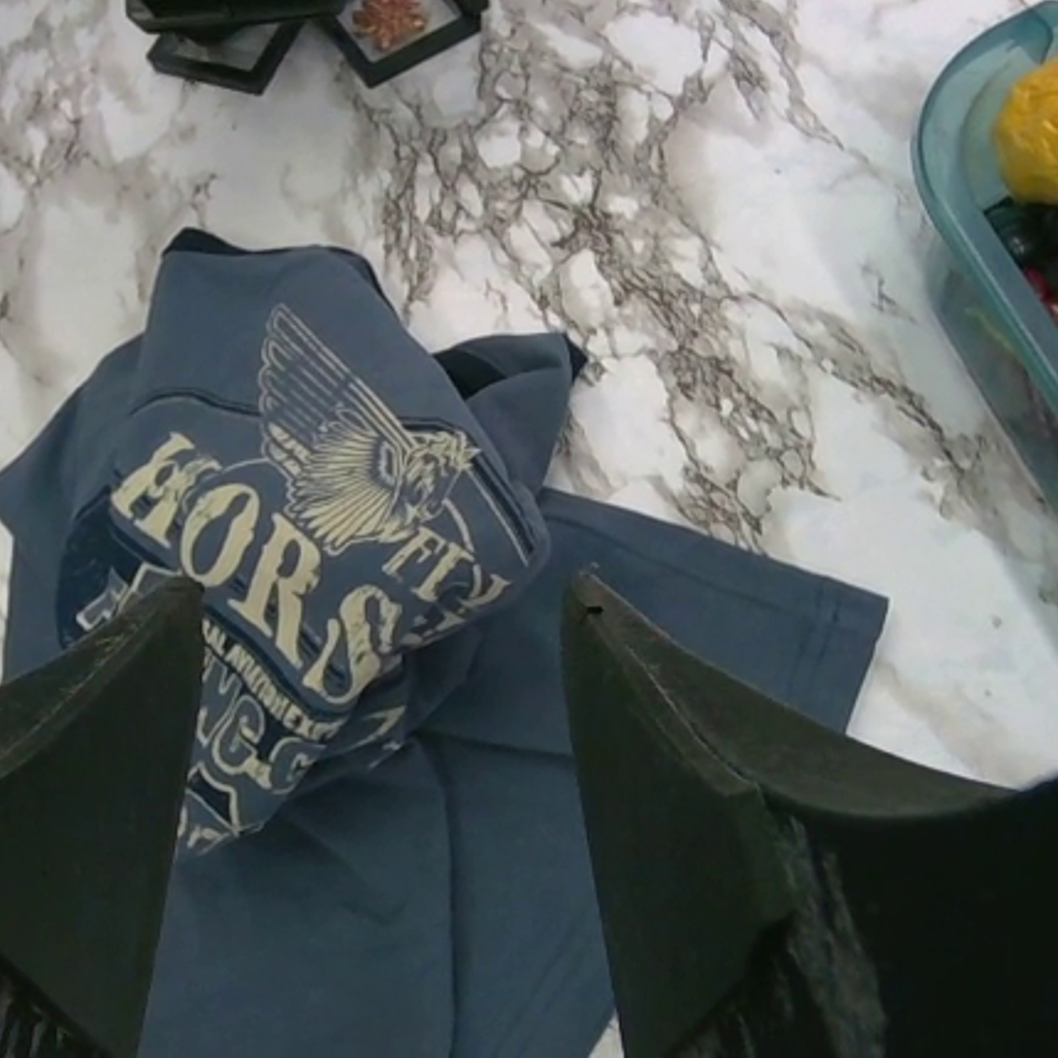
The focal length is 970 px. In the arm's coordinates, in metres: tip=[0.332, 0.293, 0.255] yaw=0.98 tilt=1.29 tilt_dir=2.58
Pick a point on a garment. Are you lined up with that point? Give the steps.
Garment: at (408, 911)
Spot straight below the gripper: (468, 777)
Error right in the image ≈ -0.021 m
Error up in the image ≈ -0.046 m
Image right, in the arm's axes = (cos(yaw), sin(yaw)) = (cos(0.98), sin(0.98)) = (0.557, 0.830)
Image up, in the arm's axes = (-sin(yaw), cos(yaw)) = (-0.830, 0.557)
Move = error right × image right + error up × image up = -0.021 × (0.557, 0.830) + (-0.046) × (-0.830, 0.557) = (0.026, -0.043) m
New position = tip + move = (0.332, 0.293) + (0.026, -0.043) = (0.358, 0.250) m
Length of the move = √(0.026² + (-0.043)²) = 0.050 m
Lined up (within 0.02 m)? 0.050 ≥ 0.02, so no
